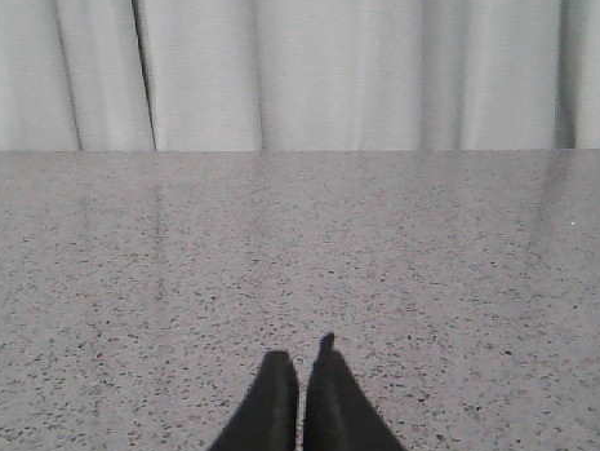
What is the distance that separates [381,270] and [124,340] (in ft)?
0.505

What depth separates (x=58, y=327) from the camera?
1.073 ft

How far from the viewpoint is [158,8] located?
1.840 ft

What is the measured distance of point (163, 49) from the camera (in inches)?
22.70

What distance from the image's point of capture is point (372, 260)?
15.60 inches

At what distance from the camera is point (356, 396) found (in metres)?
0.096

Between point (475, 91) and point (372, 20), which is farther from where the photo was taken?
point (475, 91)

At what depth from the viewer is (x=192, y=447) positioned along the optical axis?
0.245 meters

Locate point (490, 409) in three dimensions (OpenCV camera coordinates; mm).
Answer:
(78, 75, 264)

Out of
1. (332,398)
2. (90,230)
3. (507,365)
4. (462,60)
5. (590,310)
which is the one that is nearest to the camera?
(332,398)

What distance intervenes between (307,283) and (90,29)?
348mm

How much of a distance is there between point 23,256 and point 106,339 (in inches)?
4.91

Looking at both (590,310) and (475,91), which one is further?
(475,91)

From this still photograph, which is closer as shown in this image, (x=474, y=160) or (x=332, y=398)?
(x=332, y=398)

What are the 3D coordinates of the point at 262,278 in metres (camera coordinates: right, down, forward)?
(-0.022, 0.031, 0.375)

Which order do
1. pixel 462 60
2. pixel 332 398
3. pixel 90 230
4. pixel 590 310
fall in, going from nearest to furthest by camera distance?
1. pixel 332 398
2. pixel 590 310
3. pixel 90 230
4. pixel 462 60

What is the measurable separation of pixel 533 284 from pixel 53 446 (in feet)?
0.855

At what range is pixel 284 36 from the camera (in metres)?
0.606

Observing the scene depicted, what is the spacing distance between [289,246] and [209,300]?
0.275ft

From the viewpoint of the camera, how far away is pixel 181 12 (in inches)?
22.20

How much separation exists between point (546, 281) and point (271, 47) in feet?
1.181

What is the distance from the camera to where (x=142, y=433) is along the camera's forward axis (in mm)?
253

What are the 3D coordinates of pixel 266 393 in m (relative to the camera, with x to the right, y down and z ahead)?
(-0.005, 0.025, 0.095)
